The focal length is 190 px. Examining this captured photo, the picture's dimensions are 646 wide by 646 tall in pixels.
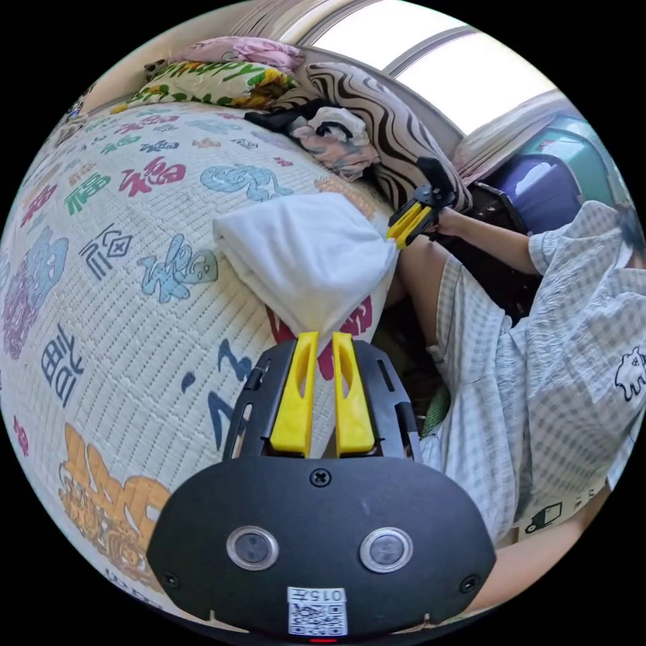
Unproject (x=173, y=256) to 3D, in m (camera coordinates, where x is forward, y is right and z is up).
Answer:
(0.149, -0.162, 0.078)

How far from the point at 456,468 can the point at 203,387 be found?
0.306 metres

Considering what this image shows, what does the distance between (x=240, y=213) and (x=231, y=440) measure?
20.7 centimetres

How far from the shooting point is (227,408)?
5.55 inches

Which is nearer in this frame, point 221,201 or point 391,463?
point 391,463

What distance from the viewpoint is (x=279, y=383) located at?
83mm

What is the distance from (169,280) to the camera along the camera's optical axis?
14.3cm

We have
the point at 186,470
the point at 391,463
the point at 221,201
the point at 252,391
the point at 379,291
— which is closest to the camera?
the point at 391,463

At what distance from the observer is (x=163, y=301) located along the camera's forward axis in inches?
5.30

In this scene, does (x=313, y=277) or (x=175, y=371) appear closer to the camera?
(x=175, y=371)

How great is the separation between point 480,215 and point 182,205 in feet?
2.494

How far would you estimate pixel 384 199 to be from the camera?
526 millimetres

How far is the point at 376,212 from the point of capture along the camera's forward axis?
1.407 feet

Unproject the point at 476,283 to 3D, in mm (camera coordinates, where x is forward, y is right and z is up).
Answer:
(343, 341, 106)

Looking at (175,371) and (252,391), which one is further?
(175,371)

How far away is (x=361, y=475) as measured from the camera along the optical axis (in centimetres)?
4.6

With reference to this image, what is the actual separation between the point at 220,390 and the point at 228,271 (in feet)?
0.403

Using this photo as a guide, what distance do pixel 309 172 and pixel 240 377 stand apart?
45.8 centimetres

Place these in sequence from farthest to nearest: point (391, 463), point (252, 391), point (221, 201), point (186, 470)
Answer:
point (221, 201)
point (186, 470)
point (252, 391)
point (391, 463)

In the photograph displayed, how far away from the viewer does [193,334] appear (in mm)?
145

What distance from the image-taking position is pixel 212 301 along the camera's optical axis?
164 mm

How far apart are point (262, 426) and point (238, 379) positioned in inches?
4.17

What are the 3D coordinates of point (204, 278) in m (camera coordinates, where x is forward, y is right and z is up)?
(0.164, -0.125, 0.052)
